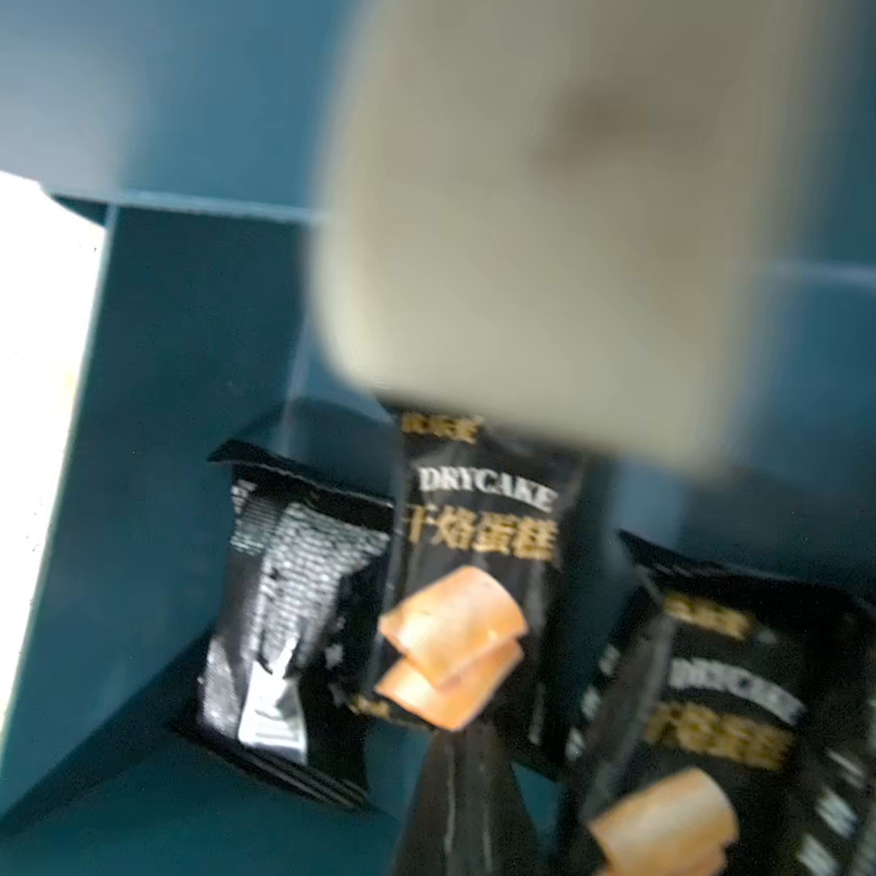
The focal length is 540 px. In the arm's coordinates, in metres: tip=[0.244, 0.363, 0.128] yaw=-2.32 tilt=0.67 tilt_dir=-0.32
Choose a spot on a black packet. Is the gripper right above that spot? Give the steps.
Black packet: pixel (312, 528)
Going straight down, the gripper lands at: (487, 727)
Error right in the picture ≈ -0.045 m
Error up in the picture ≈ 0.037 m
Picture right, in the arm's axes = (cos(yaw), sin(yaw)) = (cos(-2.32), sin(-2.32)) = (-0.681, -0.732)
Picture up, in the arm's axes = (-sin(yaw), cos(yaw)) = (0.732, -0.681)
Move = error right · picture right + error up · picture up = -0.045 · (-0.681, -0.732) + 0.037 · (0.732, -0.681) = (0.058, 0.008) m
New position = tip + move = (0.244, 0.363) + (0.058, 0.008) = (0.302, 0.371) m
Length of the move = √(0.058² + 0.008²) = 0.059 m
Lined up (within 0.02 m)? 0.059 ≥ 0.02, so no
